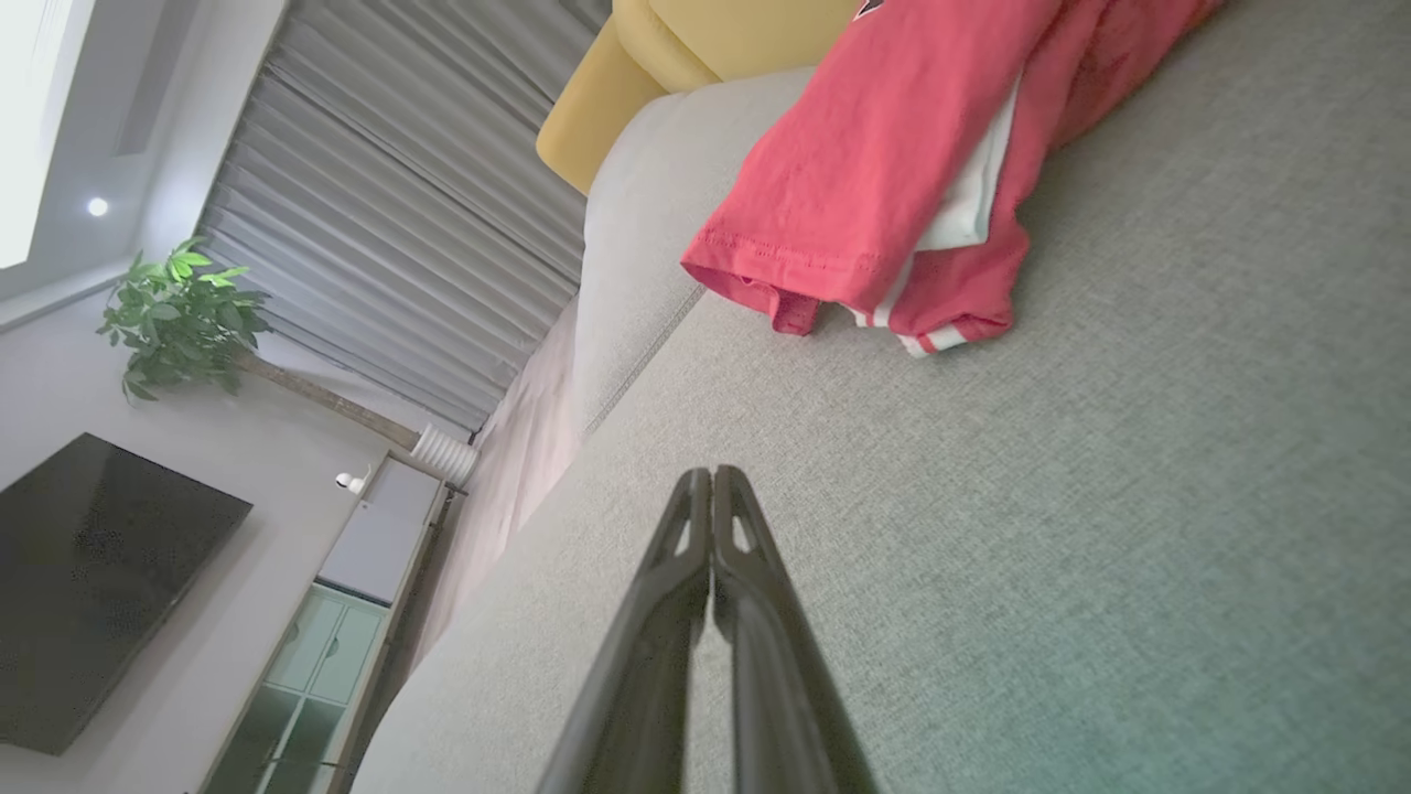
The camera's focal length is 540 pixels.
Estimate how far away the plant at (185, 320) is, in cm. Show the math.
Real span ≈ 76.5 cm
Edge pixels: (143, 398), (215, 267)
Apparent span = √((215 - 143)² + (398 - 267)²) = 149 px
Depth = focal length · real span / apparent span = 540 · 76.5 / 149 = 277.2 cm
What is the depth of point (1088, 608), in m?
0.123
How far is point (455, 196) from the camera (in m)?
3.323
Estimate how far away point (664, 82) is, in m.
1.983
